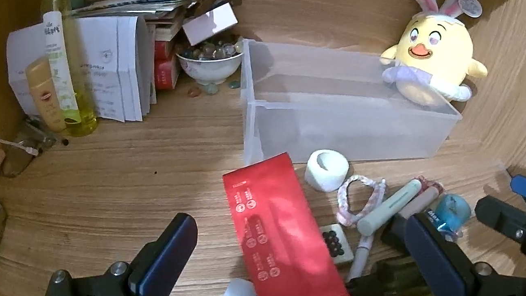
toward the red packet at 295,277, the camera-relative depth direction for the translucent rectangular plastic bin at 361,113: closer
The vertical direction in the picture that takes the translucent rectangular plastic bin at 361,113 to the red packet is down.
The answer for where the white tape roll is vertically in the image relative to the translucent rectangular plastic bin at 361,113 is down.
Pushing the white tape roll to the red packet moves it, in depth from the camera, closer
